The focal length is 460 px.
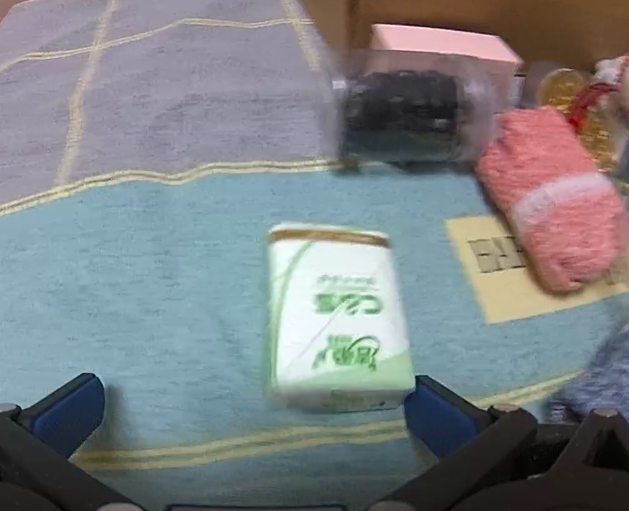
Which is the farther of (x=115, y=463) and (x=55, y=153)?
(x=55, y=153)

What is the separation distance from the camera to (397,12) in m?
0.229

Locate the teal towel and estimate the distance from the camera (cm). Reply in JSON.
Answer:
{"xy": [44, 286], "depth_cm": 16.9}

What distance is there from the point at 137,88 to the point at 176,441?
203 mm

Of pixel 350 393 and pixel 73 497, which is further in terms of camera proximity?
pixel 350 393

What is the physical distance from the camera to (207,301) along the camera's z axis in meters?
0.171

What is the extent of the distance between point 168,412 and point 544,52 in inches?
12.19

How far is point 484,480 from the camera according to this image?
0.072 m

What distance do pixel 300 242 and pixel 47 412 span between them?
0.326ft

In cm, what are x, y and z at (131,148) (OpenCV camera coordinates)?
(-9.1, -5.5, 21.7)

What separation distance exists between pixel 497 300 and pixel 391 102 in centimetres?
9.4

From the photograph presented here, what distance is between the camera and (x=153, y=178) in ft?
0.674

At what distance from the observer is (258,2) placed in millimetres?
322

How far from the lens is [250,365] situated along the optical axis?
15.7 centimetres

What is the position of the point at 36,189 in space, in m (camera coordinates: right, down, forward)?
(-0.136, -0.034, 0.199)

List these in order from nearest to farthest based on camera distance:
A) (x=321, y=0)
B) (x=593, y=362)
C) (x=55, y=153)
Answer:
1. (x=593, y=362)
2. (x=55, y=153)
3. (x=321, y=0)

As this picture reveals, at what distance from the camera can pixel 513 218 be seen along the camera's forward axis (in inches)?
7.46

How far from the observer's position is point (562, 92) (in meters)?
0.219
